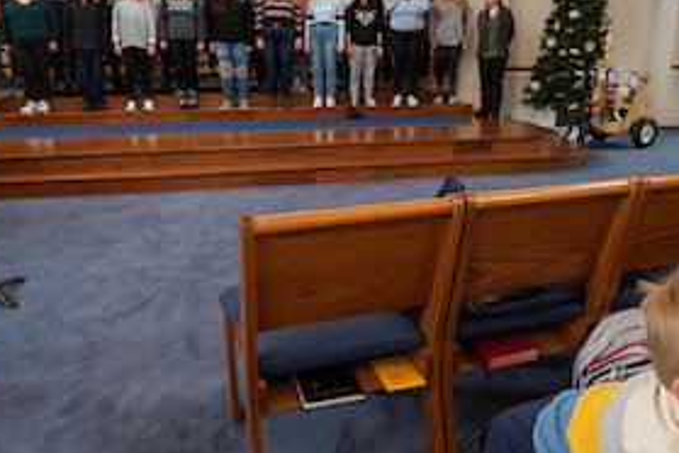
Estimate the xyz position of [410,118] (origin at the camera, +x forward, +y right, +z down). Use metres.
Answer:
(6.36, 0.80, -1.22)

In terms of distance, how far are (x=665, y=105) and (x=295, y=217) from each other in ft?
27.7

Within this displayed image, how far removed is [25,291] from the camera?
2.73 metres

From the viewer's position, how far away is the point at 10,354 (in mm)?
2188

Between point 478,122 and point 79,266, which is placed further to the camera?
point 478,122

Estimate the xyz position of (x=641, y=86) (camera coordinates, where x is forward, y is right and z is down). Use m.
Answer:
(6.24, 3.34, -1.56)

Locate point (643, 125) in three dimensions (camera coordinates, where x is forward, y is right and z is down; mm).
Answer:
(6236, 3352, -1126)

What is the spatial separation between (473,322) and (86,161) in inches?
150

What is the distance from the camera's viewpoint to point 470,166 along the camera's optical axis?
16.4 feet

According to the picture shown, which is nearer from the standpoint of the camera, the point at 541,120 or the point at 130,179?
the point at 130,179

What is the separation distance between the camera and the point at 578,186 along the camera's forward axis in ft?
4.61

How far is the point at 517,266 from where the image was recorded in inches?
57.5

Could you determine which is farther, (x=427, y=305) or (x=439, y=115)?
(x=439, y=115)

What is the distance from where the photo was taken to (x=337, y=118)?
19.8ft

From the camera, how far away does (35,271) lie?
2.96m

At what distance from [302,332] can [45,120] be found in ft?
16.5

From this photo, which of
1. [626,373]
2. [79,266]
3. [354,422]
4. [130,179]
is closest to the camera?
[626,373]

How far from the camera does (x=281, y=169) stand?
15.0 feet

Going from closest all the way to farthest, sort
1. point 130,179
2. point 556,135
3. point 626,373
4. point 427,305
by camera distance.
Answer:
point 626,373
point 427,305
point 130,179
point 556,135

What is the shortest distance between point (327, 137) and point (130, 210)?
188 cm

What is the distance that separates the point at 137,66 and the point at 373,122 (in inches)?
100

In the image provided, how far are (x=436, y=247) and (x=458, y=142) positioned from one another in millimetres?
3938

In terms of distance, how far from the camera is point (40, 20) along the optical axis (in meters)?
5.26
